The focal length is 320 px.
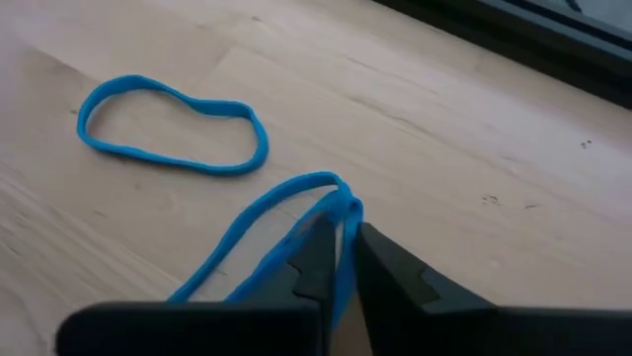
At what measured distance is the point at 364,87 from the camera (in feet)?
0.382

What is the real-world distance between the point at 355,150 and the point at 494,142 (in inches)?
1.96

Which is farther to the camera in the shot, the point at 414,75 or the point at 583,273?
the point at 414,75

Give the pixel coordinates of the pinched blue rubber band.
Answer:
[272,263]

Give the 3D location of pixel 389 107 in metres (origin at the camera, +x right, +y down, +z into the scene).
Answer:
(0.025, -0.026, 0.114)

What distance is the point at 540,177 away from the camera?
4.25 inches

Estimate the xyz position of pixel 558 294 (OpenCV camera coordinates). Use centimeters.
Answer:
(7.1, 3.4, 9.4)

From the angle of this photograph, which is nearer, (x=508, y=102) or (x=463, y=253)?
(x=463, y=253)

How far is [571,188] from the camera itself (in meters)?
0.108

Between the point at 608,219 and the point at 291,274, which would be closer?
the point at 291,274

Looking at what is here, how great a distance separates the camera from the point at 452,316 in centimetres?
4.7

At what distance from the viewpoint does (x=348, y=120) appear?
11.1cm

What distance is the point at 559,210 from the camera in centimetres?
10.4

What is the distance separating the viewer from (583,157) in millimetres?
114

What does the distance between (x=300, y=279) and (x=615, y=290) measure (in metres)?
0.101

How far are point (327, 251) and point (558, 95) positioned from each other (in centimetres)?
11.6

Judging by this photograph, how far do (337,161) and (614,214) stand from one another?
95 millimetres

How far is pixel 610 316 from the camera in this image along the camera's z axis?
0.035m
